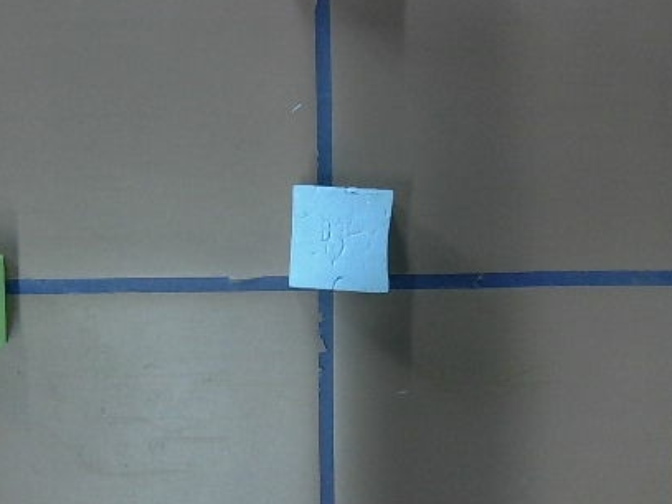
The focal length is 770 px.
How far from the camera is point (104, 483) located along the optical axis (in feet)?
1.680

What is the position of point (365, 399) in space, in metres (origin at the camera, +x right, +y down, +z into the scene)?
(0.020, 0.098, 0.512)

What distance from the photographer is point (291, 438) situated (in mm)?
513

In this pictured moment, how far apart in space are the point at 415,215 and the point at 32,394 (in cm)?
28.2

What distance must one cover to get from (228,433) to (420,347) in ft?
0.461

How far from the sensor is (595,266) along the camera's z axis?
19.99 inches

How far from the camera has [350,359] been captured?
0.510 metres

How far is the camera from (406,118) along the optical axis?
49.9 cm

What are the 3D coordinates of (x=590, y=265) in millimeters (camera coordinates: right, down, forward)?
(164, 9, 508)

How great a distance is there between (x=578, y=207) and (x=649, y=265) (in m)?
0.060

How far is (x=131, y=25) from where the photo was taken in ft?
1.614

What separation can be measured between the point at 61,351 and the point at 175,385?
0.262ft

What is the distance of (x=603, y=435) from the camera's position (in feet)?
1.694

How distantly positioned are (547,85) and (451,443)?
0.786ft

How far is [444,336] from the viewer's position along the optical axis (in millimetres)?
510

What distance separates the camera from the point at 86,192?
0.501m

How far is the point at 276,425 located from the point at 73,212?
19.5cm

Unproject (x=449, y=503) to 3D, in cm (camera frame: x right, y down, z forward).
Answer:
(7.7, 16.9, 51.7)
